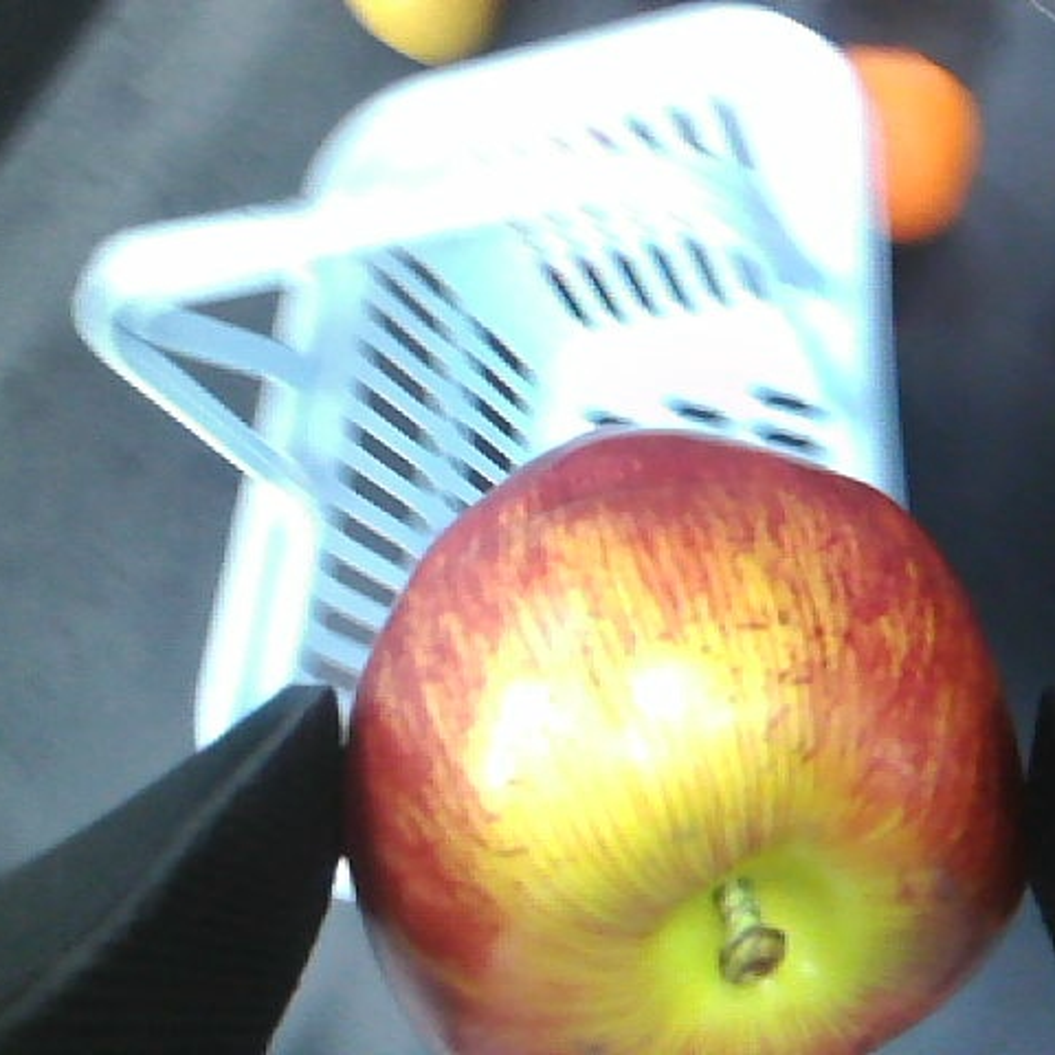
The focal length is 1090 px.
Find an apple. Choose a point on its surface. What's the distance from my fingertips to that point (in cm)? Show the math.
Where the fingertips would meet: at (690, 764), depth ≈ 12.0 cm
Apple: at (686, 770), depth ≈ 9.7 cm
Forward = object depth - fingertip depth = 9.7 - 12.0 = -2.3 cm
Right of the fingertips ≈ 0.0 cm
Down from the fingertips ≈ -0.5 cm
Straight-line distance = √(forward² + right² + down²) = √((-2.3)² + 0.0² + (-0.5)²) = 2.4 cm
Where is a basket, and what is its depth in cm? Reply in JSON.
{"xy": [546, 242], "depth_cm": 47.0}
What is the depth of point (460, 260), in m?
0.450
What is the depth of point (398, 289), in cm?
43.7
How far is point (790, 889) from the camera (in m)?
0.106
